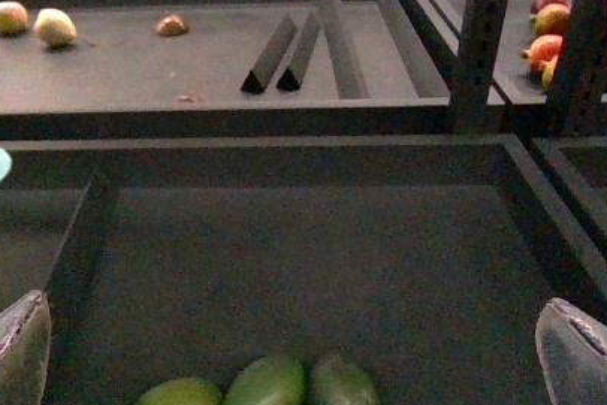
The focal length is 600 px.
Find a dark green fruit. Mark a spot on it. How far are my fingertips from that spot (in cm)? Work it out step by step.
Where the fingertips would meet: at (291, 317), depth ≈ 10.0 cm
Dark green fruit: at (265, 396), depth ≈ 52.2 cm
Ahead = object depth − fingertip depth = 52.2 − 10.0 = 42.2 cm
Right of the fingertips ≈ 1.1 cm
Down from the fingertips ≈ 16.5 cm
Straight-line distance = √(ahead² + right² + down²) = √(42.2² + 1.1² + 16.5²) = 45.3 cm
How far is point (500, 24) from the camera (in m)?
0.76
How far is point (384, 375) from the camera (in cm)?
57.3
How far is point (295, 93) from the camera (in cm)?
112.4
